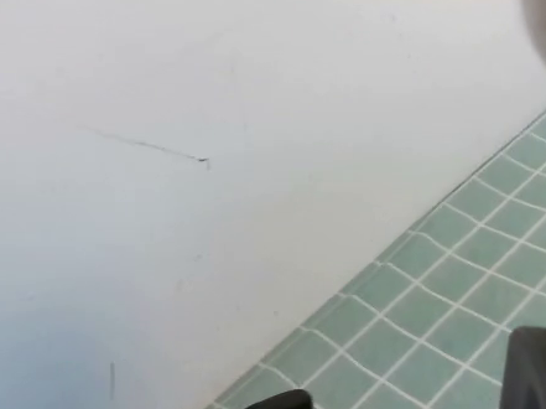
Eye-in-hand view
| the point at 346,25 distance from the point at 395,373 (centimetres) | 28.4 |
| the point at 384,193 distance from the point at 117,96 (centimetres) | 31.6 |
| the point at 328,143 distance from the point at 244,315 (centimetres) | 15.2 |
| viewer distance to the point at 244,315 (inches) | 23.3 |
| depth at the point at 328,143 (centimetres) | 59.4 |
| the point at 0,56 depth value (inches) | 14.8 |
